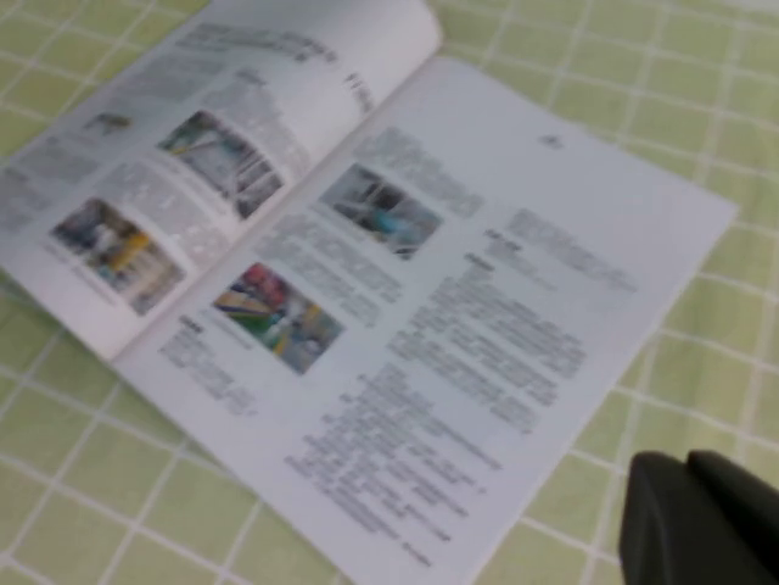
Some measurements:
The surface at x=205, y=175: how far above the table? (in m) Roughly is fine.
0.03m
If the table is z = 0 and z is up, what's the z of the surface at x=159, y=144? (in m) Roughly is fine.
0.03m
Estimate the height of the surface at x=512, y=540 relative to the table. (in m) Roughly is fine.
0.00m
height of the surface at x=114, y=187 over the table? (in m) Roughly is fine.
0.04m
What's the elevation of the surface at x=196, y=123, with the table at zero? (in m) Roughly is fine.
0.04m
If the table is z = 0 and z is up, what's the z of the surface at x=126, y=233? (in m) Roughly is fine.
0.03m
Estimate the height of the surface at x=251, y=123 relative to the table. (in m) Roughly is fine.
0.04m
